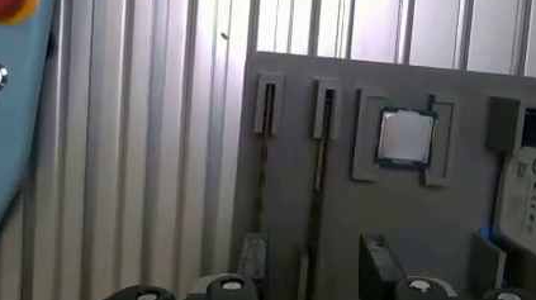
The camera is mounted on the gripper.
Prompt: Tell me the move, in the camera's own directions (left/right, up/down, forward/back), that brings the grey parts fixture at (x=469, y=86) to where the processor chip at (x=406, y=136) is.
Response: left by 4.4 centimetres, down by 3.2 centimetres and back by 1.0 centimetres

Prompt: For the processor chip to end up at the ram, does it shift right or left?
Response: left

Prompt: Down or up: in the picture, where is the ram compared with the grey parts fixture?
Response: down

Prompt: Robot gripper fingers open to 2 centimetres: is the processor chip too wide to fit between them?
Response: yes

